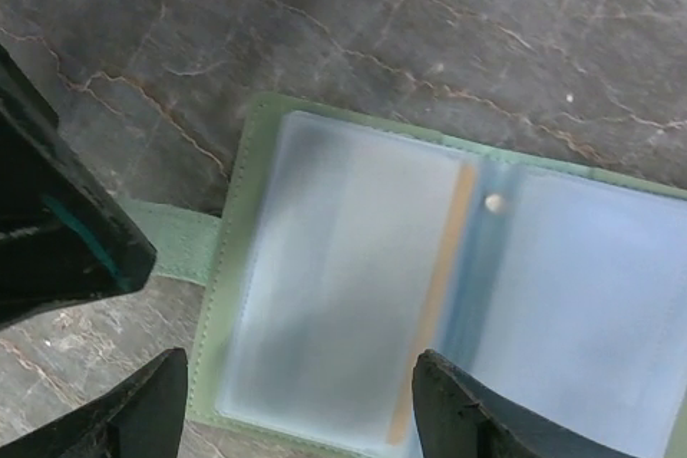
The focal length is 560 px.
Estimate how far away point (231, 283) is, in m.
0.177
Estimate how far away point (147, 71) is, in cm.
17.2
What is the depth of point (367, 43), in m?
0.167
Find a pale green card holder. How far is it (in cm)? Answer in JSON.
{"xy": [204, 251], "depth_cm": 17.7}
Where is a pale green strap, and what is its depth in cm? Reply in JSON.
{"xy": [182, 234], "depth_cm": 17.7}
